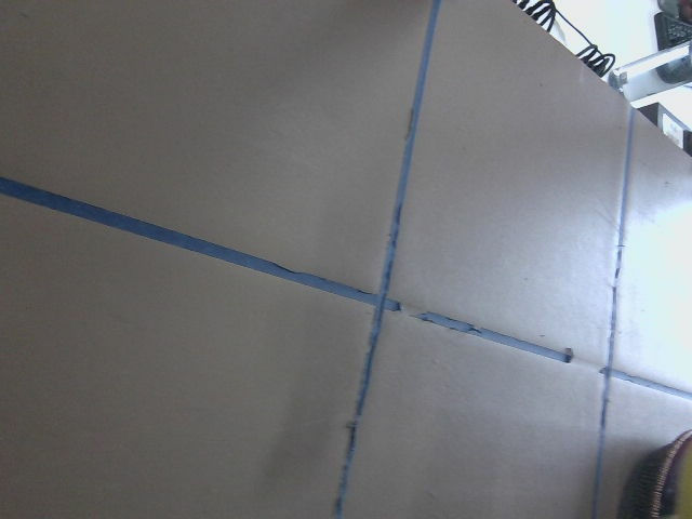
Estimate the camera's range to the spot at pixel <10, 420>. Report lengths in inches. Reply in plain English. The spot at pixel <10, 420> appears at a camera distance of 11.6 in.
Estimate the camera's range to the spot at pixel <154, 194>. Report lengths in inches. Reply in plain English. The spot at pixel <154, 194> appears at a camera distance of 13.9 in.
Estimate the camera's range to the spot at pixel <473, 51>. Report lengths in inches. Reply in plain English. The spot at pixel <473, 51> appears at a camera distance of 21.9 in.
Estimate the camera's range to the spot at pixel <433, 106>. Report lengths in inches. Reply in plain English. The spot at pixel <433, 106> appears at a camera distance of 20.3 in.
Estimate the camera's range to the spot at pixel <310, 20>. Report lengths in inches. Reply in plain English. The spot at pixel <310, 20> appears at a camera distance of 17.3 in.
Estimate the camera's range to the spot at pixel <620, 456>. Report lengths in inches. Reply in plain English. The spot at pixel <620, 456> appears at a camera distance of 26.2 in.
